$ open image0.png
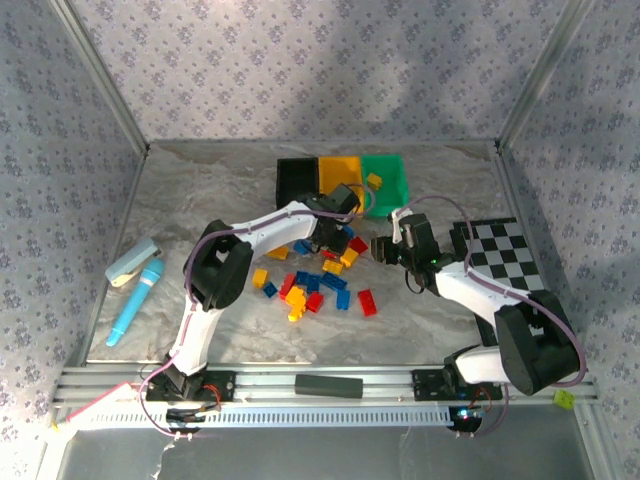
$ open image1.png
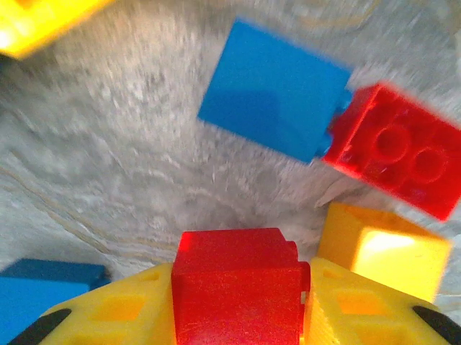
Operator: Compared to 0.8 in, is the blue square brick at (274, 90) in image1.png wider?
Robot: Yes
